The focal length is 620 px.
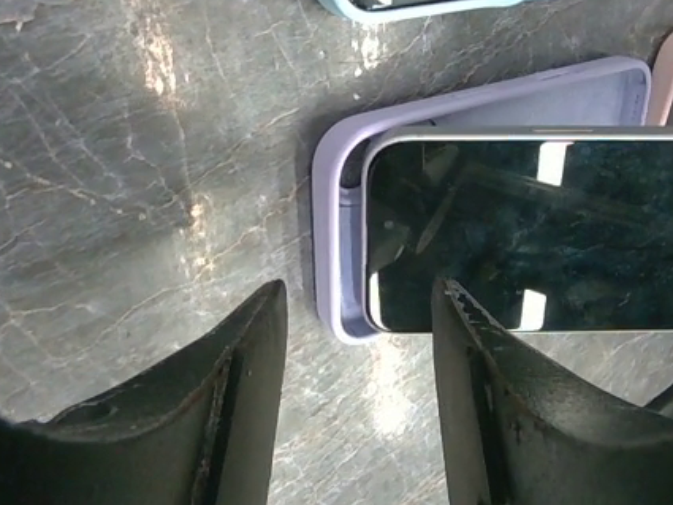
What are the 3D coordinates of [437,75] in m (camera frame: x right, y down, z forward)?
(0.032, -0.055, 0.189)

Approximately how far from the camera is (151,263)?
163 millimetres

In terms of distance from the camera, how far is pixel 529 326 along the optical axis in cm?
19.6

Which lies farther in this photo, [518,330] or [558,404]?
[518,330]

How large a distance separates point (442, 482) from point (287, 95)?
0.684 ft

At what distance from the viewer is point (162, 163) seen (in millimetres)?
153

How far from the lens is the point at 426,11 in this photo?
6.42 inches

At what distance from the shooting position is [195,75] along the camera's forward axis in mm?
148

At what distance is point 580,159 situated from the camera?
0.165 metres

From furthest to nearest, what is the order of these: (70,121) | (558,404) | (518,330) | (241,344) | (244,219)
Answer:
(518,330), (244,219), (70,121), (241,344), (558,404)

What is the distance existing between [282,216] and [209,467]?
0.352 feet

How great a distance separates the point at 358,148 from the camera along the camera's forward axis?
0.170 meters

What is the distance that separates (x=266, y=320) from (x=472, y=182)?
79mm

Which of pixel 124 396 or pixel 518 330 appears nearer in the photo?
pixel 124 396

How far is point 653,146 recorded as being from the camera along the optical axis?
0.531 ft

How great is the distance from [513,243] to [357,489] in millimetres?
133

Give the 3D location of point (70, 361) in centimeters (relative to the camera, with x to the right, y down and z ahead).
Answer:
(-6.7, 2.8, 16.2)

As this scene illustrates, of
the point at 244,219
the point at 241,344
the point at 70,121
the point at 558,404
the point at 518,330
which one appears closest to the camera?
the point at 558,404

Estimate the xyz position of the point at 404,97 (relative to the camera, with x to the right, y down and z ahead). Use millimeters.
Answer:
(21, -47, 186)

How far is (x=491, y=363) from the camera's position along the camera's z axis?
94 mm

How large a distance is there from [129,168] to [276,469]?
0.126 metres

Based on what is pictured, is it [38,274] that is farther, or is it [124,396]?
[38,274]

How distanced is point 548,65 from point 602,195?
0.068m
